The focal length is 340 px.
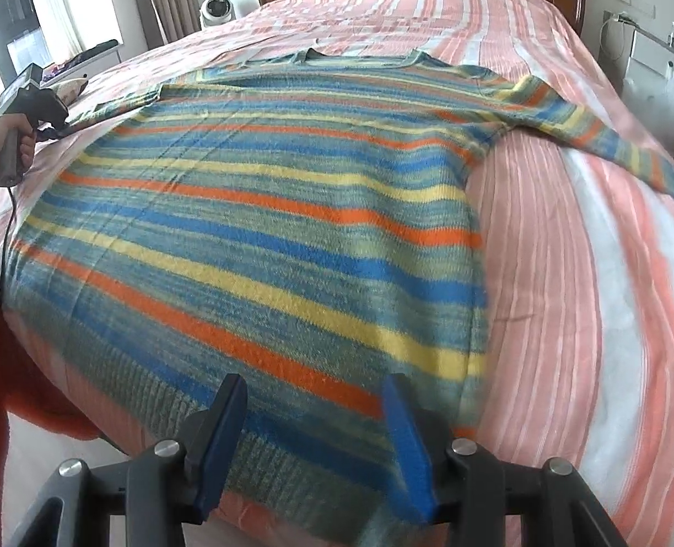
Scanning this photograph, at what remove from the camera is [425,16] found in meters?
1.03

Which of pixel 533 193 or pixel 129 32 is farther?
pixel 129 32

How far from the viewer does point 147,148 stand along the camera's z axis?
271 mm

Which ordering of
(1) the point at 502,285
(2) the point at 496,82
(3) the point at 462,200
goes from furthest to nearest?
(2) the point at 496,82, (3) the point at 462,200, (1) the point at 502,285

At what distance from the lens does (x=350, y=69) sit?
1.269ft

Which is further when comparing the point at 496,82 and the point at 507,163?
the point at 496,82

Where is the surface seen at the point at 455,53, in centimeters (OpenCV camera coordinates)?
(22.0, -39.8, 49.3)

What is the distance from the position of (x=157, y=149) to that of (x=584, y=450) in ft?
1.19

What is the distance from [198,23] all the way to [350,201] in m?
2.70

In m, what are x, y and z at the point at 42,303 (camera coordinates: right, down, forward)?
(-0.198, 0.017, 0.165)

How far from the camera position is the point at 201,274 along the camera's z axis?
0.522 ft

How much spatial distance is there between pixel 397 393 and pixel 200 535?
63.5cm

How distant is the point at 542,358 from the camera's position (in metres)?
0.12

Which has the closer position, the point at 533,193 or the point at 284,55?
the point at 533,193

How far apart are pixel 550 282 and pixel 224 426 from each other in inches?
6.17

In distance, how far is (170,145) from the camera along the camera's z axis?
265 millimetres

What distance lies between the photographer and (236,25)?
104.8 centimetres

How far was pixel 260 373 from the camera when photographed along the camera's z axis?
0.12m

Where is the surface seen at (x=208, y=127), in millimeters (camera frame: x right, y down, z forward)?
(-117, -138, 280)

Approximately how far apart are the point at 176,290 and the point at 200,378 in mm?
50

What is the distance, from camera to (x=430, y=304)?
14.1cm

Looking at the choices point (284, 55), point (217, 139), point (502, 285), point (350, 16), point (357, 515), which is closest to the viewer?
point (357, 515)

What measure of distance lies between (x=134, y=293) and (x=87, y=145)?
31.6cm
